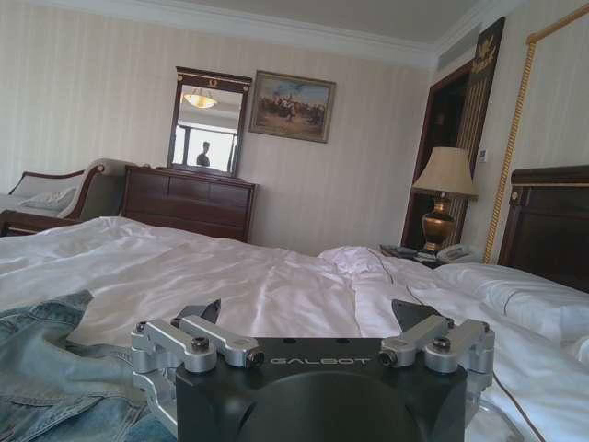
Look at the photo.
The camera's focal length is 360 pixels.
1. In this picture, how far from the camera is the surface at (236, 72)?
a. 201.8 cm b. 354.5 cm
b. 354.5 cm
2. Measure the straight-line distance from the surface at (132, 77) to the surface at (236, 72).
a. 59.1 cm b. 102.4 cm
b. 102.4 cm
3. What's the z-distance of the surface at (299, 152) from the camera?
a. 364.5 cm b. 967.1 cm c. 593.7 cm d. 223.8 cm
a. 364.5 cm
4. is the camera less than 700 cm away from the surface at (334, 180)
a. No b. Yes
b. Yes
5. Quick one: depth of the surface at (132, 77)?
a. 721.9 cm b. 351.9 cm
b. 351.9 cm
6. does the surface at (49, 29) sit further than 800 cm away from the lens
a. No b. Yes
a. No
